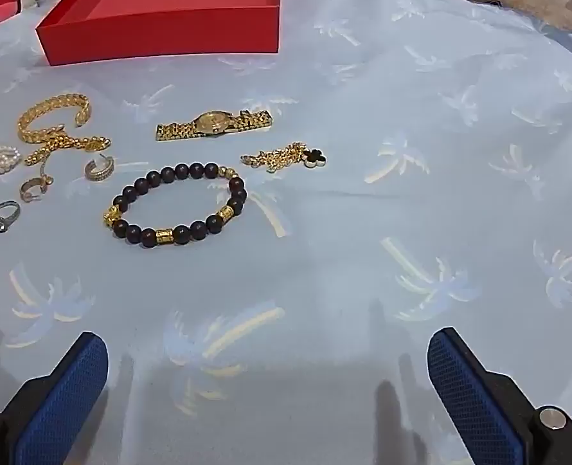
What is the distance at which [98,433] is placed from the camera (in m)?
0.116

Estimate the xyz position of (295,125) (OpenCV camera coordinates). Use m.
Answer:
(0.006, -0.070, 0.255)

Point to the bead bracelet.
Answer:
(177, 206)

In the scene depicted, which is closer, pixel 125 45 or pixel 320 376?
pixel 320 376

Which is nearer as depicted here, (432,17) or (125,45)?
(125,45)

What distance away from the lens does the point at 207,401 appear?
0.129 meters

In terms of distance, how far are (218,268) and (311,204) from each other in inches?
2.40

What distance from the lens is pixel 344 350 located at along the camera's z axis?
0.147 meters

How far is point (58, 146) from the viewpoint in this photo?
23.0 cm

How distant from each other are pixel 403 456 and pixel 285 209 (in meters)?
0.127

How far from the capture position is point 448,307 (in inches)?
6.40

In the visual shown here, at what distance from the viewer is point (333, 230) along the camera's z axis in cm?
19.1

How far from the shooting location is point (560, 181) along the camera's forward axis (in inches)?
9.16

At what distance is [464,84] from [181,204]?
0.265 m

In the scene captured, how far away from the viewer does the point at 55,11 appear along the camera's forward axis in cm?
32.4

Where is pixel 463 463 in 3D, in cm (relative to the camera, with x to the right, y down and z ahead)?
(6.4, 8.2, 11.4)

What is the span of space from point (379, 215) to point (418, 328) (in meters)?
0.066

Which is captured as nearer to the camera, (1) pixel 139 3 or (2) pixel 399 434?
(2) pixel 399 434
